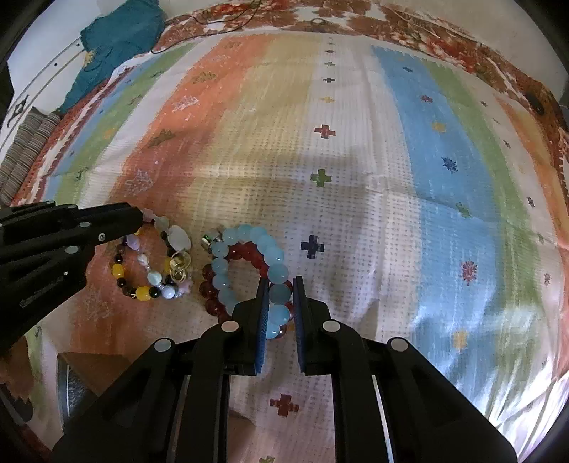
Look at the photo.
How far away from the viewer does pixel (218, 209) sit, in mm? 173 millimeters
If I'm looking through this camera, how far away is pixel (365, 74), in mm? 243 millimeters
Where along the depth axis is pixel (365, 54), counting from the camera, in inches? 10.9 inches
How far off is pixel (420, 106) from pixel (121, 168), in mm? 392 millimeters
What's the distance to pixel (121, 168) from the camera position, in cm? 20.6 centimeters
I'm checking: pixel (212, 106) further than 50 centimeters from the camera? no
